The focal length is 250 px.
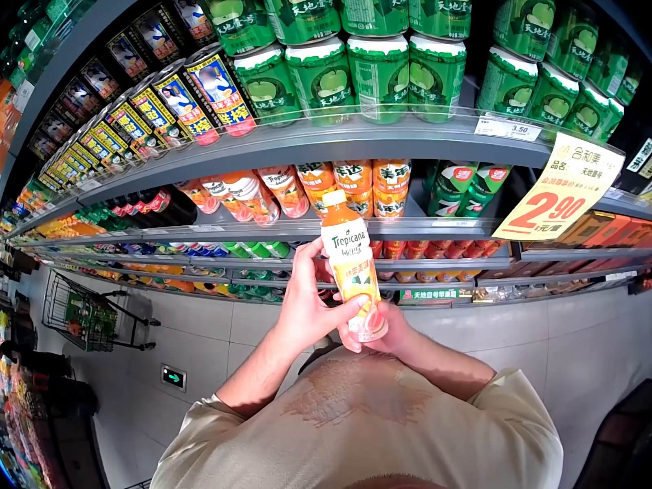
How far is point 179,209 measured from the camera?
0.577 metres

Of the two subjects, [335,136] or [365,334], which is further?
[365,334]

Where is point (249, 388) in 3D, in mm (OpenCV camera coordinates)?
(-120, 231, 340)

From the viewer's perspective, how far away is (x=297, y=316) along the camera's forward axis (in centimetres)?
31.8

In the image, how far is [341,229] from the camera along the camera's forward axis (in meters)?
0.308

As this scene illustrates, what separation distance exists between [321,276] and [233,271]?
0.944 m

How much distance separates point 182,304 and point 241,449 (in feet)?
6.313

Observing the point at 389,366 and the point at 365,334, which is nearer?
the point at 365,334

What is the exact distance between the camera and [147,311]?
1.762 meters

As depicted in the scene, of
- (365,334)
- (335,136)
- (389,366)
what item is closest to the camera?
(335,136)

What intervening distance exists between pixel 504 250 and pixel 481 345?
1.008 m

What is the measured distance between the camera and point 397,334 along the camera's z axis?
36.2 cm

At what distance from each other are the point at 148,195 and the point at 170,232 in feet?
0.537

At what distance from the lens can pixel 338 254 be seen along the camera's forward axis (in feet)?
1.035

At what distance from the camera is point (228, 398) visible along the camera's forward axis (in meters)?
0.347

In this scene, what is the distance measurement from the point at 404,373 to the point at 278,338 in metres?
0.209

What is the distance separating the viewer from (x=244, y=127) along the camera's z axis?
0.298 m

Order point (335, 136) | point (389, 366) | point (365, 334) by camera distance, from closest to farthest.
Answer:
point (335, 136)
point (365, 334)
point (389, 366)

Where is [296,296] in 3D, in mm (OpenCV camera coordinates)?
(-39, 68, 320)

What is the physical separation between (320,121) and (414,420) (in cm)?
38.0

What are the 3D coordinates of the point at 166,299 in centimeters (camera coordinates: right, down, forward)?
(-136.3, 47.1, 180.3)

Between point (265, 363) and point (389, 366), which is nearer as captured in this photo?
point (265, 363)

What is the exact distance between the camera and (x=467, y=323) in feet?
4.468
